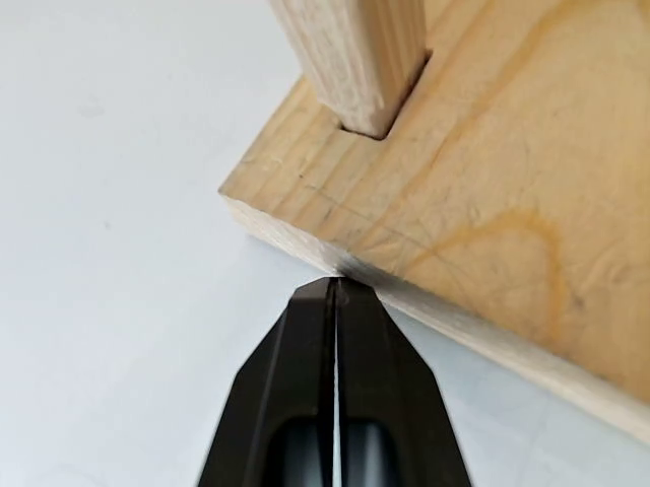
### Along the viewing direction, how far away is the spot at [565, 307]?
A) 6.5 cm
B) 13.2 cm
A

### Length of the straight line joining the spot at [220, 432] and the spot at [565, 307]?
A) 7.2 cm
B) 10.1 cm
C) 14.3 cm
A

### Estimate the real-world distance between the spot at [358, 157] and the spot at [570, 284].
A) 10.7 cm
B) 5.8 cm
B

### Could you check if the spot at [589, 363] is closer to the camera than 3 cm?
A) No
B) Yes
A

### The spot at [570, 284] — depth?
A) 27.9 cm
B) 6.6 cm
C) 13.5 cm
B

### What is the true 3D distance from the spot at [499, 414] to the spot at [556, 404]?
1.7 cm.

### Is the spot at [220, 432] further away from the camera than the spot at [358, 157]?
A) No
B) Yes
A

